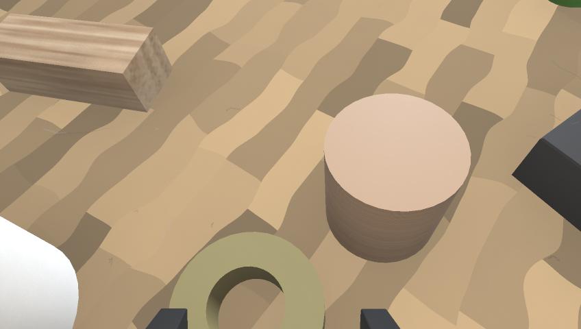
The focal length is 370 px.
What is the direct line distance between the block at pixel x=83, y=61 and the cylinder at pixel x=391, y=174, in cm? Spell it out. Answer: Nineteen centimetres
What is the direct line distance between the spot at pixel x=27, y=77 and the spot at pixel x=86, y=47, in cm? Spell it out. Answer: Five centimetres
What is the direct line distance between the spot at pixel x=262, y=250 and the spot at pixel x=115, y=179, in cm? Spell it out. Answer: Ten centimetres
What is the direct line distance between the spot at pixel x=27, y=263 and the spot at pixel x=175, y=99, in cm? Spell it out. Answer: Thirteen centimetres
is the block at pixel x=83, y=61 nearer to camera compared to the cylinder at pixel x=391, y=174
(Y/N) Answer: N
